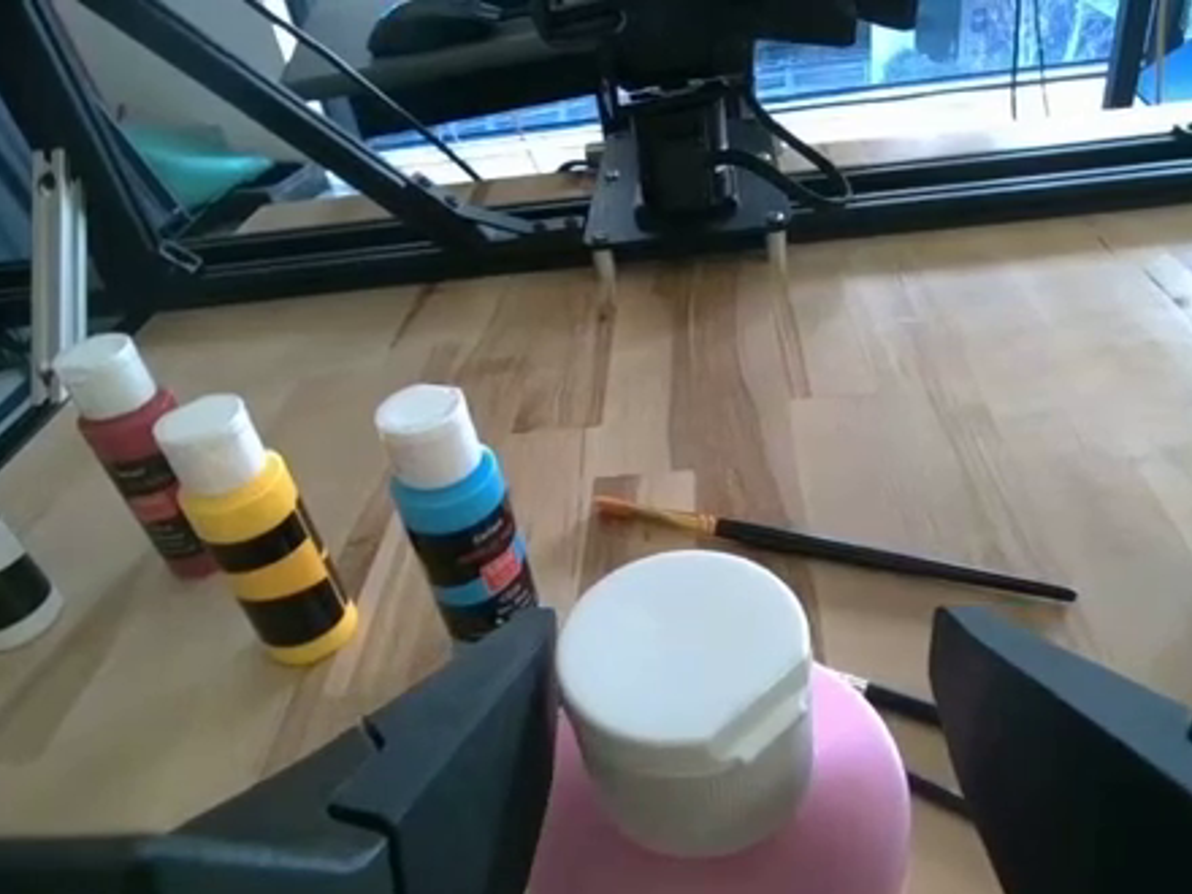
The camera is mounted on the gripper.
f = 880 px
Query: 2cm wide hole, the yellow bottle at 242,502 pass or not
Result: No.
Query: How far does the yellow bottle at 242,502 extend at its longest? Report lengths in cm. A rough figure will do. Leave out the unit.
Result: 10
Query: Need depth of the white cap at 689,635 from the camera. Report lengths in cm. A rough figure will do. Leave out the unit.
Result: 9
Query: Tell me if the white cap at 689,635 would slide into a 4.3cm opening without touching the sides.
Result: Yes.
